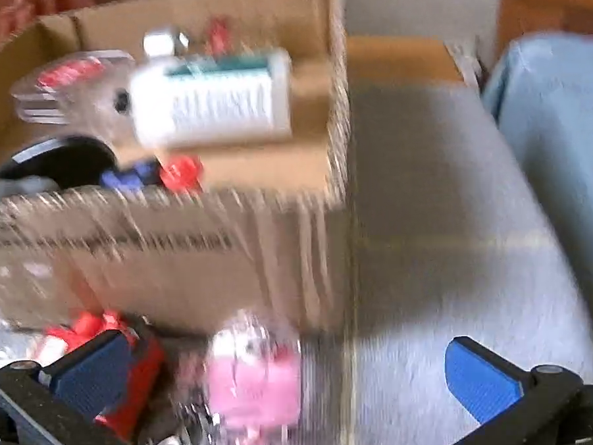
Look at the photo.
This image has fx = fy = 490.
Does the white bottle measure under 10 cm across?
yes
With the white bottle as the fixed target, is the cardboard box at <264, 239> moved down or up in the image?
up
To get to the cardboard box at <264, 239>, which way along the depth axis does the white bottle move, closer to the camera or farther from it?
closer
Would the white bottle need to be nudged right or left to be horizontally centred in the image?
right
